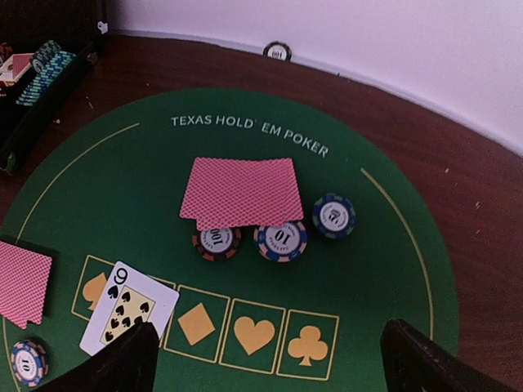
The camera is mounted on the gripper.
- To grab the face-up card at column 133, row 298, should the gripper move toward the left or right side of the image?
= left
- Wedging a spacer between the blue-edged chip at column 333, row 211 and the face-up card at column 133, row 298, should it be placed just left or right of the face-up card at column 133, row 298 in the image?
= right
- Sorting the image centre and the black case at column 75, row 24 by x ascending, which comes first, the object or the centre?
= the object
